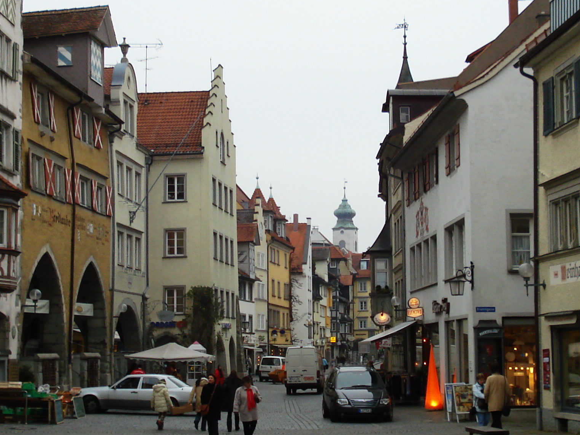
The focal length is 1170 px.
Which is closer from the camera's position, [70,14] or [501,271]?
[501,271]

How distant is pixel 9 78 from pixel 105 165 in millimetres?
11985

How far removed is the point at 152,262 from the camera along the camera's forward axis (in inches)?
2337

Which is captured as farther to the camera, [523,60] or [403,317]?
[403,317]

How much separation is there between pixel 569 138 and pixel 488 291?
9393 millimetres

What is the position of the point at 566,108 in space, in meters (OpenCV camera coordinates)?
(6.36, -2.53, 26.97)

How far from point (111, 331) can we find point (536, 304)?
76.6 feet

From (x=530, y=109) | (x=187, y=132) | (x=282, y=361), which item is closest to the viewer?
(x=530, y=109)

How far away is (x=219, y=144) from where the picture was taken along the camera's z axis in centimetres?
6487

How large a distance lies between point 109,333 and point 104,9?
13.1m

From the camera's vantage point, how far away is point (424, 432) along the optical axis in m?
28.0

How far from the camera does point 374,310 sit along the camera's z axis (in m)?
56.1

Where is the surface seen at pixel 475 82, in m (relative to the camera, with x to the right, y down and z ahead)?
(5.59, -4.08, 35.26)

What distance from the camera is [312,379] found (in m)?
57.0

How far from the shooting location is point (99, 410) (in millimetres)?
38949

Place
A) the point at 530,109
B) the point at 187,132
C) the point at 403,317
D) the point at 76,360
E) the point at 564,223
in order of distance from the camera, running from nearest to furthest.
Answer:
the point at 564,223 < the point at 530,109 < the point at 76,360 < the point at 403,317 < the point at 187,132

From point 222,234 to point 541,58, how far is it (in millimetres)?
38498

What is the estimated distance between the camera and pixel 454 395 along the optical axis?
105 feet

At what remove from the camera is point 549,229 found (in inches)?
1106

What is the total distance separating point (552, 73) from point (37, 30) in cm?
2424

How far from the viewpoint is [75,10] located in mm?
46140

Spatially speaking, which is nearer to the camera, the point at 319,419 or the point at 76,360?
the point at 319,419

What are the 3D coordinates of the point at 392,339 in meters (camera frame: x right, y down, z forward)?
(4.95, 5.88, 56.63)
